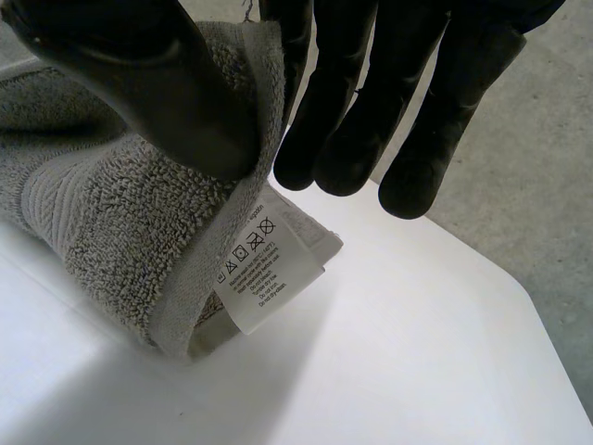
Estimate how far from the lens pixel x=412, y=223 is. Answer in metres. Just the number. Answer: 0.588
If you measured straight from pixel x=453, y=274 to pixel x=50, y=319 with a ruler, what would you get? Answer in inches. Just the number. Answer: 18.4
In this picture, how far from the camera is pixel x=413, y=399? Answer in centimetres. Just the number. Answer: 26.6
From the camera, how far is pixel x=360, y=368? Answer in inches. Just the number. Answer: 10.4
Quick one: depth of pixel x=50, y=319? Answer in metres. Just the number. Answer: 0.183
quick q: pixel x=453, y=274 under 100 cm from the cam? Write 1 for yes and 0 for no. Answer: 1
